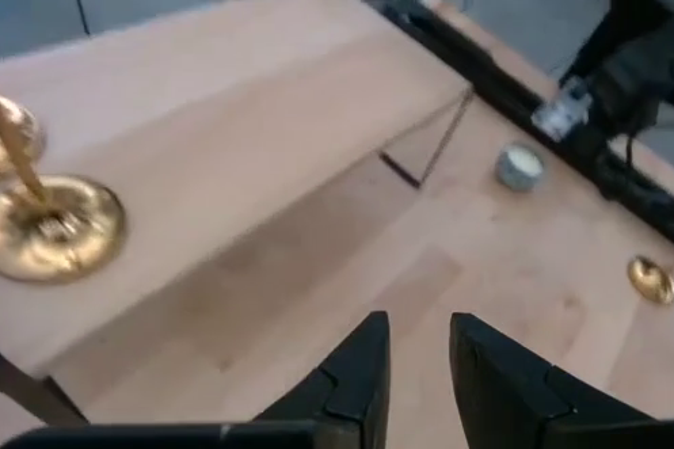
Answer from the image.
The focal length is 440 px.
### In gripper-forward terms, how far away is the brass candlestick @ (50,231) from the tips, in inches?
About 4.7 inches.

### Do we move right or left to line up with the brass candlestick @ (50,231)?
Left, judging by the image.

